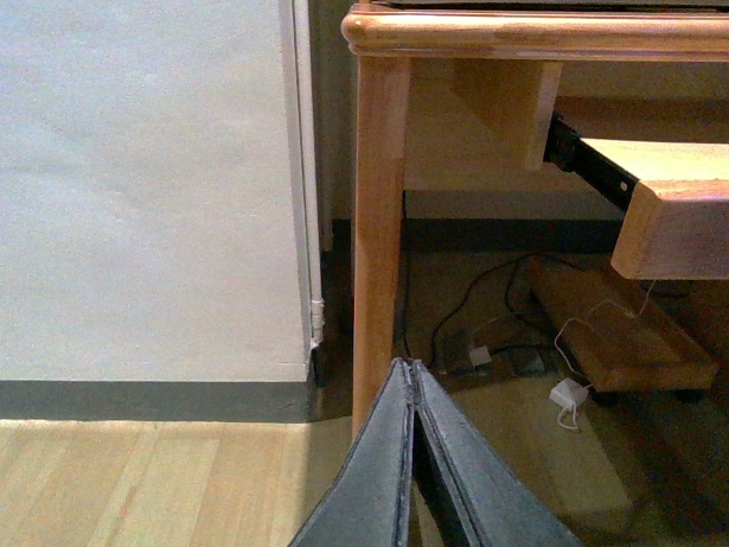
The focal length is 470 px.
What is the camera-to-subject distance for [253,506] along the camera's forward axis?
818 mm

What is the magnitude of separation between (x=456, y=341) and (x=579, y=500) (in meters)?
0.456

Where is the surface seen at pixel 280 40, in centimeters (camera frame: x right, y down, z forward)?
(-10.8, -29.8, 60.5)

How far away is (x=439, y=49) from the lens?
0.317m

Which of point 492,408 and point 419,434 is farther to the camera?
point 492,408

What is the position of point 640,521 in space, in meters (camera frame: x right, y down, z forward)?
(0.475, 0.426, 0.804)

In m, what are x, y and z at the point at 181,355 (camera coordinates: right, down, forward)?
(-0.340, 0.153, 0.876)

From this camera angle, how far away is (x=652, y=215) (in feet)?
0.740

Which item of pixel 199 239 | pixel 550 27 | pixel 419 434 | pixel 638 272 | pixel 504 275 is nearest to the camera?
pixel 419 434

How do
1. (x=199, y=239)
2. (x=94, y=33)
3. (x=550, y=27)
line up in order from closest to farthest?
(x=550, y=27) → (x=94, y=33) → (x=199, y=239)

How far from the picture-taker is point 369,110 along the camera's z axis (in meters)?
0.352

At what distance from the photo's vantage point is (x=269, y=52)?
0.612 metres

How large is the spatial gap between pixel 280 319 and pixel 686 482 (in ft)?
2.646

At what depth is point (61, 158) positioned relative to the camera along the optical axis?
673mm

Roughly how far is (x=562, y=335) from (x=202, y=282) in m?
0.851

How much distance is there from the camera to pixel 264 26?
23.43 inches

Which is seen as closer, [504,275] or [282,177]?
[282,177]

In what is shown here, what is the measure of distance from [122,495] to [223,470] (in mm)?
177

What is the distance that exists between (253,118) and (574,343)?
87.3 centimetres

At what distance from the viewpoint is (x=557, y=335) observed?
1167mm

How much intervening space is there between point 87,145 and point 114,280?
0.751 ft

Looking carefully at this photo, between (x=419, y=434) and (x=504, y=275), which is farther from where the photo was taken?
(x=504, y=275)

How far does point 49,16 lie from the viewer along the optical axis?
1.902 ft
